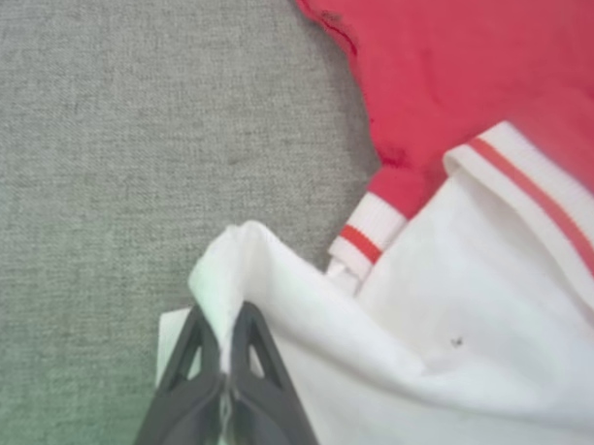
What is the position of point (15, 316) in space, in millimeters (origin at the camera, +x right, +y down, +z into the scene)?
(-67, 23, 106)

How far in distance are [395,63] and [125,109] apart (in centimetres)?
8.2

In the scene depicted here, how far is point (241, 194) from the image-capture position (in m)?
0.129

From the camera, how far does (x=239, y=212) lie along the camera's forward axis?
0.415 feet

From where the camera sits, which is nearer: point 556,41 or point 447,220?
point 447,220

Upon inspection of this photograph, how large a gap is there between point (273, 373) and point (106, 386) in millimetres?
48

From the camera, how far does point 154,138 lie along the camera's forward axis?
0.134 m

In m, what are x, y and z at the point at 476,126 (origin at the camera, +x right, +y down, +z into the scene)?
(0.049, -0.026, 0.139)

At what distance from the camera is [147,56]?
14.9 centimetres

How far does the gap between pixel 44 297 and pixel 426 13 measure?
148 millimetres

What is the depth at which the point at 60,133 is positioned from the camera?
0.130 meters

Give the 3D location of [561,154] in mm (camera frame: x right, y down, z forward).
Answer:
(57, -15, 112)

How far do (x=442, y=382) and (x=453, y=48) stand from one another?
0.107m

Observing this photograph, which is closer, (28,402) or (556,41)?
(28,402)

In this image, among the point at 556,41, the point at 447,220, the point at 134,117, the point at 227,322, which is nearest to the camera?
the point at 227,322

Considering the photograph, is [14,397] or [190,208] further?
[190,208]

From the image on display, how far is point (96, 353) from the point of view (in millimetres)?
105

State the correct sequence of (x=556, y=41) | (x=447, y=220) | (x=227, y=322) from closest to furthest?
(x=227, y=322), (x=447, y=220), (x=556, y=41)

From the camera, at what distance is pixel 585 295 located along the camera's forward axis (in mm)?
101

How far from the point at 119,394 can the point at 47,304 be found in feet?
0.093

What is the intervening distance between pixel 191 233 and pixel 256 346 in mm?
46

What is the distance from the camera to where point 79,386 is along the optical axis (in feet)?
0.334

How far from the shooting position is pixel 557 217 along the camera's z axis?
0.105 metres
